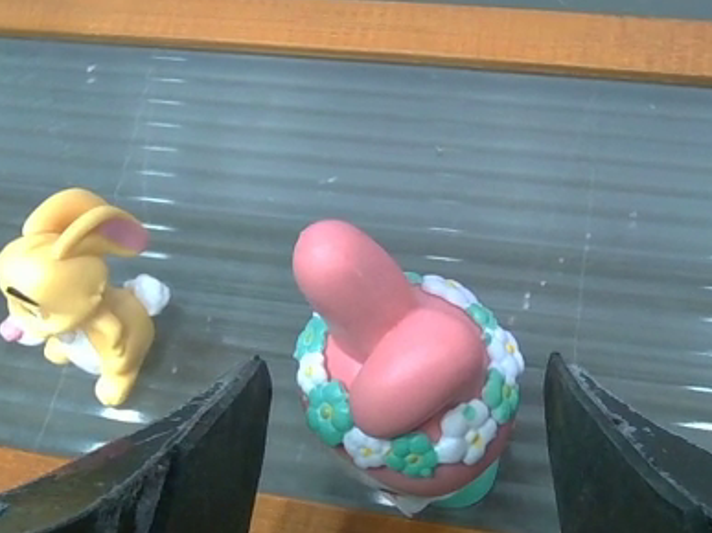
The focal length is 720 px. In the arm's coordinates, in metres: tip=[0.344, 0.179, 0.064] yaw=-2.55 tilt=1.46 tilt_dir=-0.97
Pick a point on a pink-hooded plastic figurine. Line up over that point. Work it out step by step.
Pink-hooded plastic figurine: pixel (409, 377)
Going straight down, the gripper lands at: (408, 375)
Gap right in the picture ~ 0.004 m
Gap up in the picture ~ -0.014 m
Picture right, in the arm's axes = (cos(yaw), sin(yaw)) = (cos(-2.55), sin(-2.55)) = (-0.830, -0.558)
Picture up, in the arm's axes = (-sin(yaw), cos(yaw)) = (0.558, -0.830)
Move = gap right * picture right + gap up * picture up = 0.004 * (-0.830, -0.558) + (-0.014) * (0.558, -0.830) = (-0.011, 0.009) m
New position = tip + move = (0.344, 0.179) + (-0.011, 0.009) = (0.333, 0.188) m
Length of the move = sqrt((-0.011)**2 + 0.009**2) = 0.014 m
Lined up before moving (within 0.02 m)? 0.014 < 0.02, so yes
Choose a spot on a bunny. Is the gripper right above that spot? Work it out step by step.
Bunny: pixel (92, 326)
Going straight down, the gripper lands at: (408, 375)
Gap right in the picture ~ -0.078 m
Gap up in the picture ~ 0.021 m
Picture right, in the arm's axes = (cos(yaw), sin(yaw)) = (cos(-2.55), sin(-2.55)) = (-0.830, -0.558)
Picture up, in the arm's axes = (-sin(yaw), cos(yaw)) = (0.558, -0.830)
Move = gap right * picture right + gap up * picture up = -0.078 * (-0.830, -0.558) + 0.021 * (0.558, -0.830) = (0.076, 0.026) m
New position = tip + move = (0.344, 0.179) + (0.076, 0.026) = (0.420, 0.205) m
Length of the move = sqrt(0.076**2 + 0.026**2) = 0.080 m
Lined up (within 0.02 m)? 0.080 >= 0.02, so no
